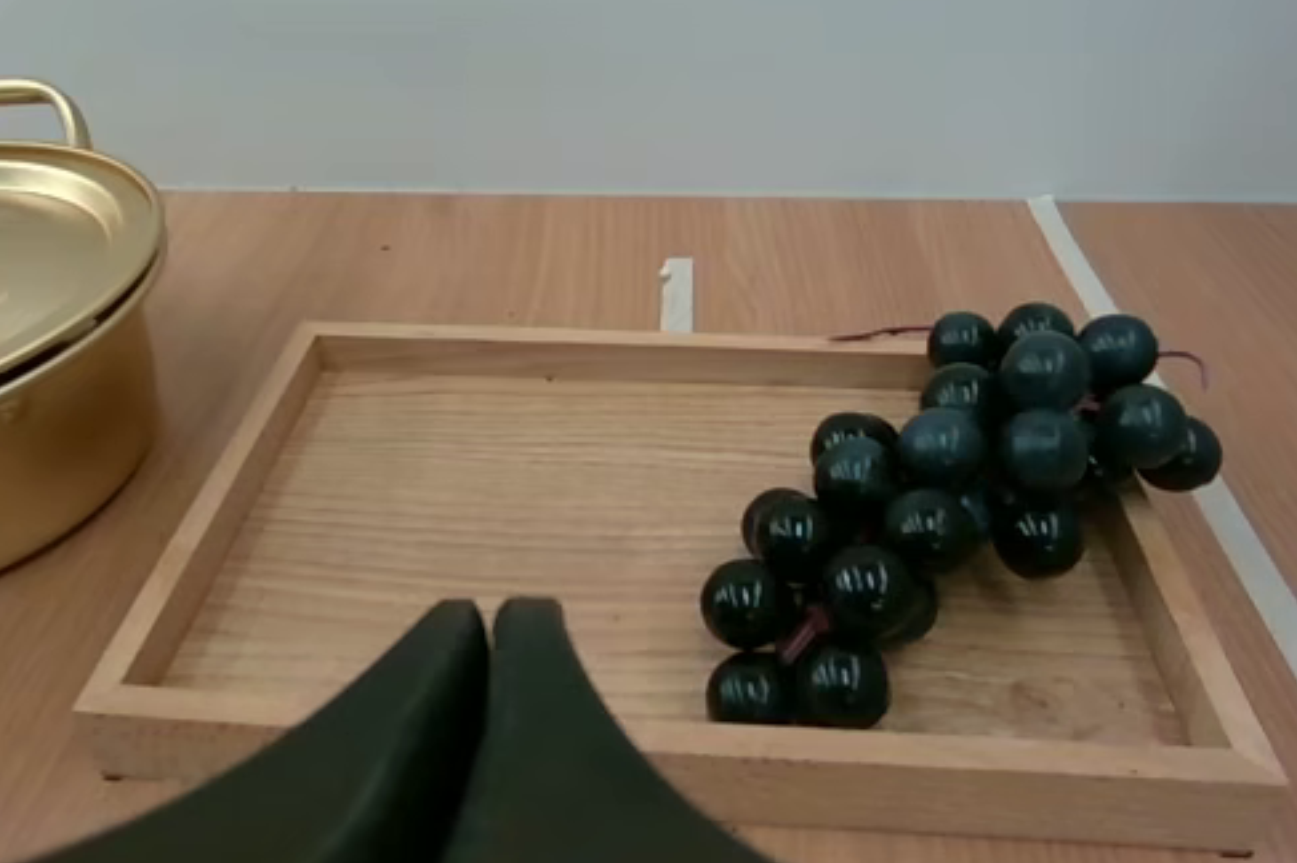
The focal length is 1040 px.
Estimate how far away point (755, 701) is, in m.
0.23
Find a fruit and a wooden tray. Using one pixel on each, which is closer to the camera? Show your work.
Fruit: at (749, 611), depth ≈ 23.7 cm
Wooden tray: at (406, 470), depth ≈ 32.1 cm
Depths: 23.7 < 32.1
Closer to the camera: fruit
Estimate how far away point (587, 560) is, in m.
0.29
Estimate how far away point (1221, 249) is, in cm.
43.5
